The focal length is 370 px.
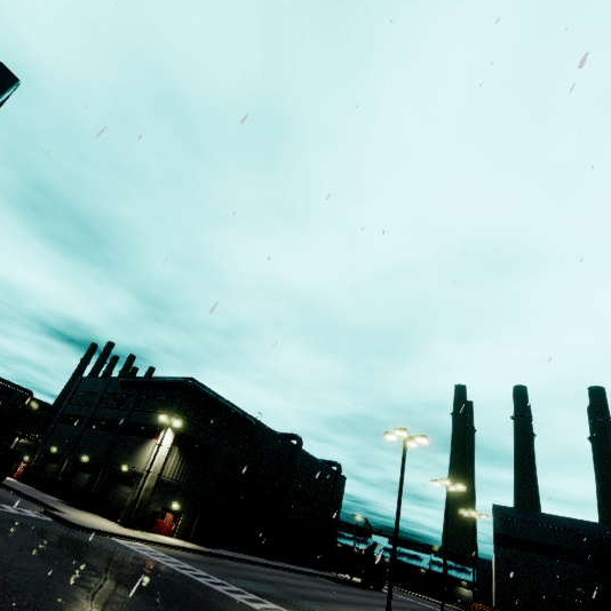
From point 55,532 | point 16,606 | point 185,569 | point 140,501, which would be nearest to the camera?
point 16,606

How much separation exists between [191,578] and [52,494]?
30.2m

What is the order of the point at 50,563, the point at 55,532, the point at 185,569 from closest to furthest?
the point at 50,563 < the point at 55,532 < the point at 185,569

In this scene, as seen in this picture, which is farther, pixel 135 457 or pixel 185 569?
pixel 135 457

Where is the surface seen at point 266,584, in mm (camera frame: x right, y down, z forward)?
(-3065, 21087, 25989)

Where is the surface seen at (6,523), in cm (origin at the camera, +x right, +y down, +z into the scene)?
(-1638, 1202, 1817)

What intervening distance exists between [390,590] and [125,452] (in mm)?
30537

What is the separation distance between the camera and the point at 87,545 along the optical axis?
1933 cm

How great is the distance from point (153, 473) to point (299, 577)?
2010cm

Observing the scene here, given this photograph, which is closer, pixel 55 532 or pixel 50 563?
pixel 50 563

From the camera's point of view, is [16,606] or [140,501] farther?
[140,501]

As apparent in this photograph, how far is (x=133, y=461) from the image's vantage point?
35.3 m

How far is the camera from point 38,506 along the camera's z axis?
28.7 metres

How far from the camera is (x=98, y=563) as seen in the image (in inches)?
630

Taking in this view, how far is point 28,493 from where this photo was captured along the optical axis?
1297 inches

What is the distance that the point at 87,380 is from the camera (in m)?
49.8

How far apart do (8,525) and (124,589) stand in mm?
9941

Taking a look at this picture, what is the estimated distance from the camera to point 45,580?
11.3 m

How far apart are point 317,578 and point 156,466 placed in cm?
2644

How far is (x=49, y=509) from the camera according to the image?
92.7 ft

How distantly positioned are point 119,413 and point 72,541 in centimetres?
2410

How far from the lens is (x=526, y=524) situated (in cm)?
3331

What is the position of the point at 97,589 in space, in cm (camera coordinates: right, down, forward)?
(-758, 1041, 1216)
